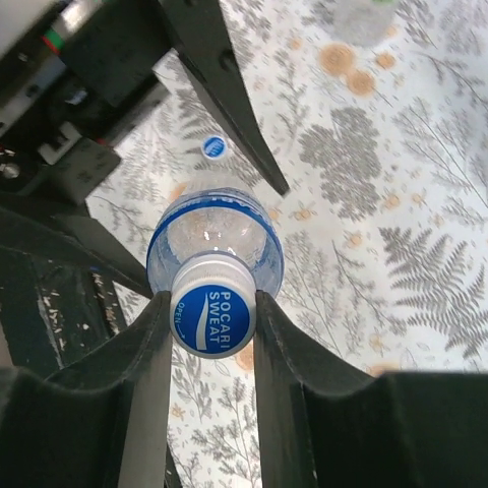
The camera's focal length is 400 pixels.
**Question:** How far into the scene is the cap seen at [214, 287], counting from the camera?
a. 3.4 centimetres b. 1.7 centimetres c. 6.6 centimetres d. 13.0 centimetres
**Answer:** d

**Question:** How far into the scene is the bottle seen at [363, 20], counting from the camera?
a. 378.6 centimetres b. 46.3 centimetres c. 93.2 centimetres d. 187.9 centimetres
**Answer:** b

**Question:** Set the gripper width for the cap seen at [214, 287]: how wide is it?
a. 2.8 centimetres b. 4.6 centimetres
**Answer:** a

